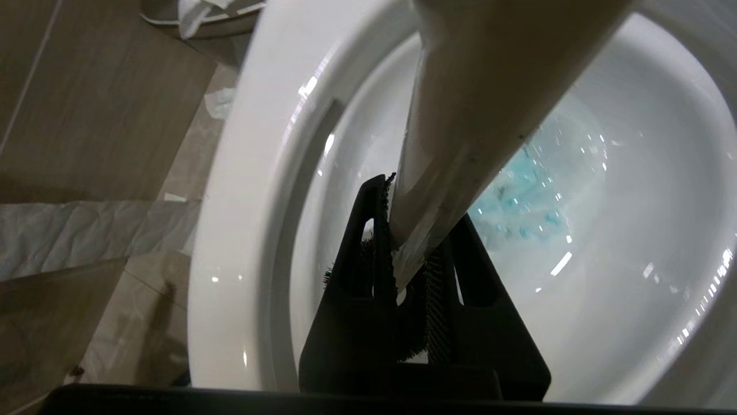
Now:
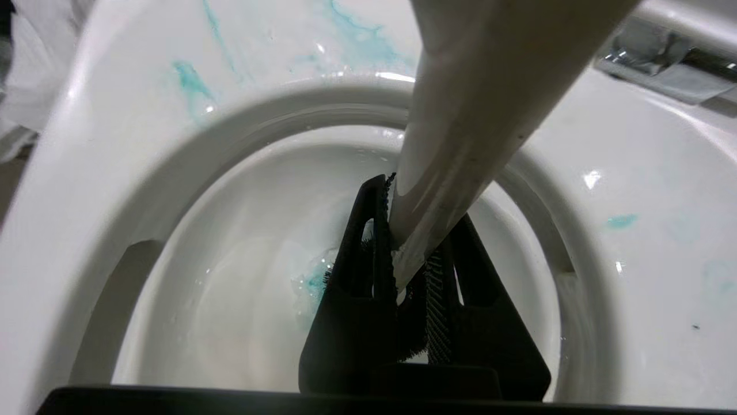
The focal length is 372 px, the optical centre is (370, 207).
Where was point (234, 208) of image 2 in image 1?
[406, 80]
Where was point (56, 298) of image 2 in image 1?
[288, 131]
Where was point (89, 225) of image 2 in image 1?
[317, 65]
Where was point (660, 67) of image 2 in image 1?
out of view
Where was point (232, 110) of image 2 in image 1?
out of view
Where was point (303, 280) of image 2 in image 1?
hidden
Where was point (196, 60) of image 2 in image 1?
out of view
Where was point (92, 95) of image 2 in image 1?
out of view
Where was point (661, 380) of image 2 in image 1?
out of view
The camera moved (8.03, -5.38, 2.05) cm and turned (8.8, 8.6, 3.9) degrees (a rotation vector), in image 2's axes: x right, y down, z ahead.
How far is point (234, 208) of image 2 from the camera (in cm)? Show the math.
In image 1: (406, 80)
Lens distortion: small
Corrected for the turn = (406, 80) rotated by (-8.8, -8.6, -3.9) degrees = (343, 141)
Disparity in x = 343 - 234 = 109 px
Pixels from centre = 343 - 370 = -27 px
Depth = (focal length · move right - pixels from centre · move ahead) / disparity = (372 · 8.03 - (-27) · 2.05) / 109 = (2987.16 - (-55.35)) / 109 = 3042.51 / 109 = 27.9 cm
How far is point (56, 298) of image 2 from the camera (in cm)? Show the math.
In image 1: (288, 131)
Lens distortion: small
Corrected for the turn = (288, 131) rotated by (-8.8, -8.6, -3.9) degrees = (226, 195)
Disparity in x = 226 - 56 = 170 px
Pixels from centre = 226 - 370 = -144 px
Depth = (focal length · move right - pixels from centre · move ahead) / disparity = (372 · 8.03 - (-144) · 2.05) / 170 = (2987.16 - (-295.2)) / 170 = 3282.36 / 170 = 19.3 cm
